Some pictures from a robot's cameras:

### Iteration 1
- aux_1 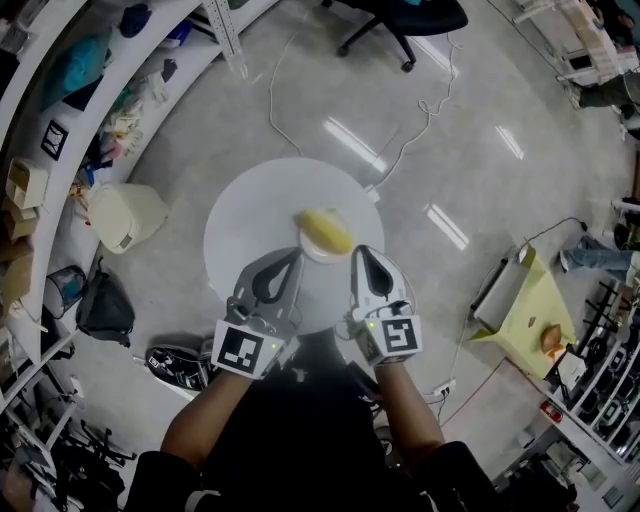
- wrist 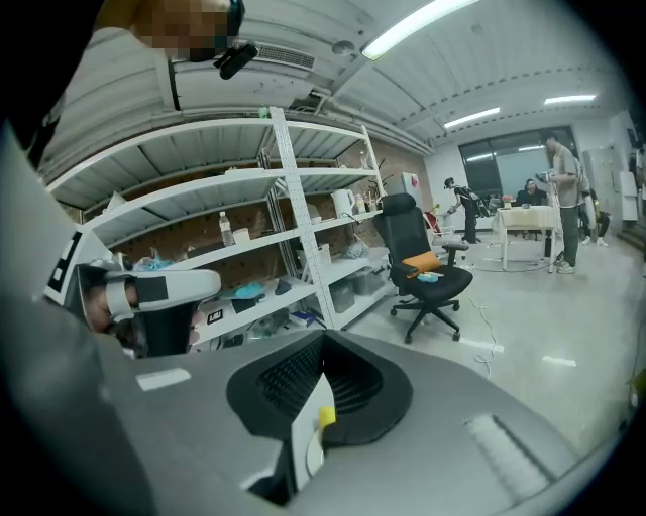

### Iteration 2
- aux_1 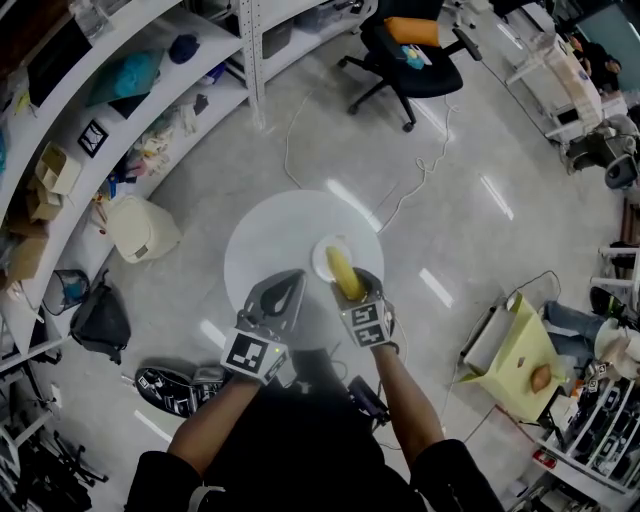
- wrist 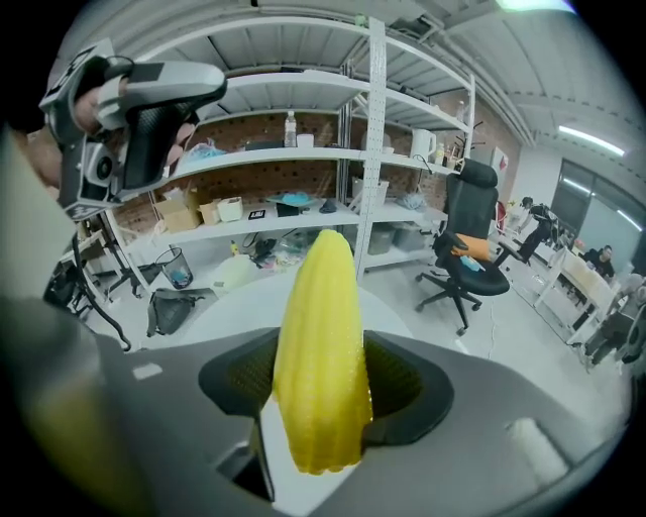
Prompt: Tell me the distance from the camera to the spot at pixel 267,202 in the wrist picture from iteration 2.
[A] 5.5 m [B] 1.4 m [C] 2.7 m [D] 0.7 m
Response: [B] 1.4 m

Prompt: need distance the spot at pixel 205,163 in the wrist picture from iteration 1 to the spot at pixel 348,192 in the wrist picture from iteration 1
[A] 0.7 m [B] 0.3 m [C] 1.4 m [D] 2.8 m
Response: [C] 1.4 m

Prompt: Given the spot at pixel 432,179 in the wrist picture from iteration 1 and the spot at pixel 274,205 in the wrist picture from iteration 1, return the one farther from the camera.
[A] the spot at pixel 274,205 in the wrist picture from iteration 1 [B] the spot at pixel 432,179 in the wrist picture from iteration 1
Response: [B] the spot at pixel 432,179 in the wrist picture from iteration 1

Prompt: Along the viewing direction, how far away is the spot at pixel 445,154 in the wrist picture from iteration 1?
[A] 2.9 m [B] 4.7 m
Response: [A] 2.9 m

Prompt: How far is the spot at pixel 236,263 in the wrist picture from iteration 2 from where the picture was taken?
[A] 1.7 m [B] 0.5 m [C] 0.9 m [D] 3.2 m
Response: [C] 0.9 m

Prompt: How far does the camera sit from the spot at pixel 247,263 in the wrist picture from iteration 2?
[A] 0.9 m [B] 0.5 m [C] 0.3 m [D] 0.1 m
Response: [A] 0.9 m

